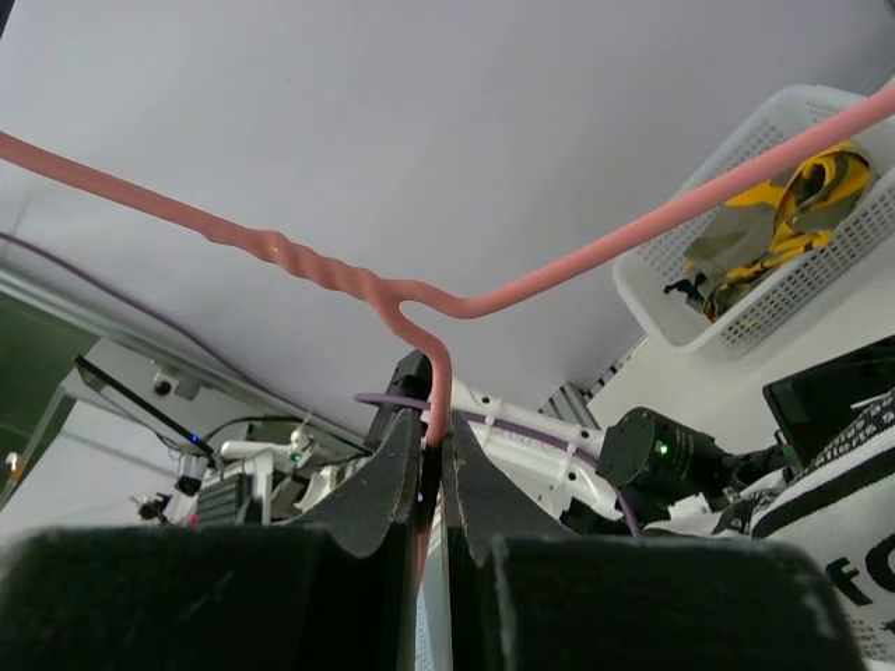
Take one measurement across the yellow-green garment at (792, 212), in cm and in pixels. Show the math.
Real size: about 29.1 cm
Edges: (678, 290), (869, 160)
Size in pixels = sqrt((869 - 678)^2 + (290 - 160)^2) = 231 px
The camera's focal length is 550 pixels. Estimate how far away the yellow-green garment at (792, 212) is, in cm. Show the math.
Depth = focal length * real size / size in pixels = 550 * 29.1 / 231 = 69.3 cm
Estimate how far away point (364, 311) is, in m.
0.87
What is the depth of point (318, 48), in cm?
67.9
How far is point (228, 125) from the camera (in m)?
0.71
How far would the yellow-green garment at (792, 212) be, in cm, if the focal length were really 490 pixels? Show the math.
Depth = focal length * real size / size in pixels = 490 * 29.1 / 231 = 61.7 cm
